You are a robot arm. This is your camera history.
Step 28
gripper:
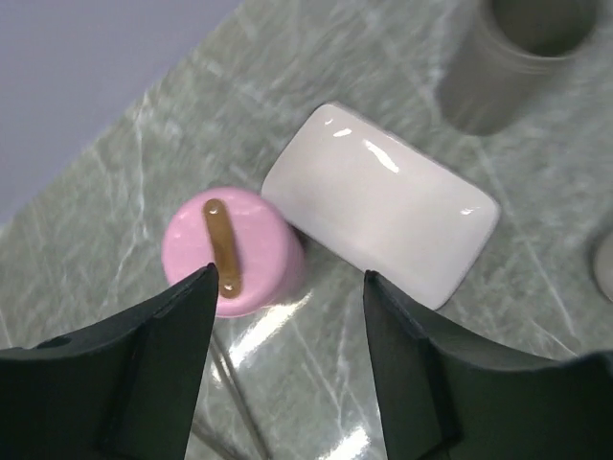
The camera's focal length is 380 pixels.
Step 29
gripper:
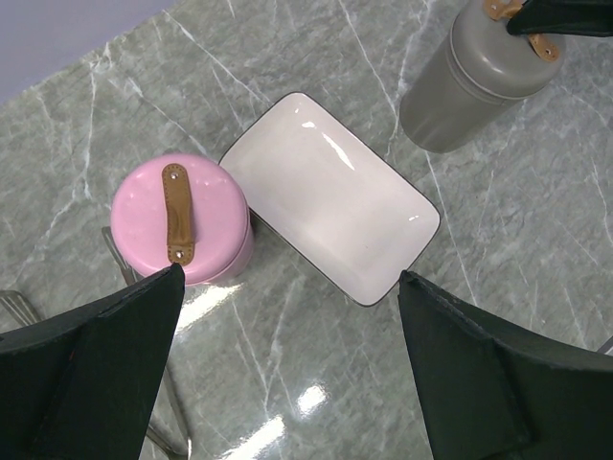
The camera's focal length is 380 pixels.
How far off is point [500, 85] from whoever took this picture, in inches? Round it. 13
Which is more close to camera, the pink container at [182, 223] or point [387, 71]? pink container at [182, 223]
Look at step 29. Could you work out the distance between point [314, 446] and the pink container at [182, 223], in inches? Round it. 12
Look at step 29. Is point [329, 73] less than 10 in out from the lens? No
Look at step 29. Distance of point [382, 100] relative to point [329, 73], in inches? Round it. 3
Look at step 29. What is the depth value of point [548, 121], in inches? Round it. 21
